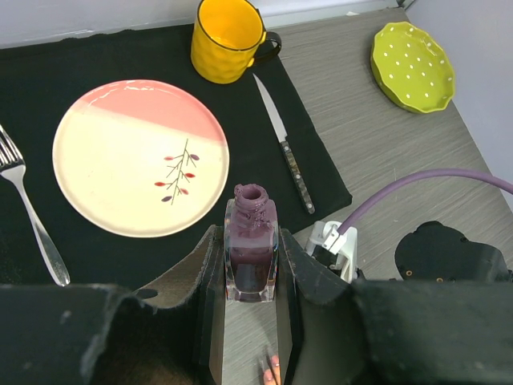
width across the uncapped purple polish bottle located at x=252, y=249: 0.019 m
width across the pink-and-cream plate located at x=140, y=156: 0.210 m
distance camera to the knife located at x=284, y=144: 0.469 m
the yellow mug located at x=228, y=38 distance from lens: 0.460 m
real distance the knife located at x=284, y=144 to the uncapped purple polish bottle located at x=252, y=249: 0.370 m
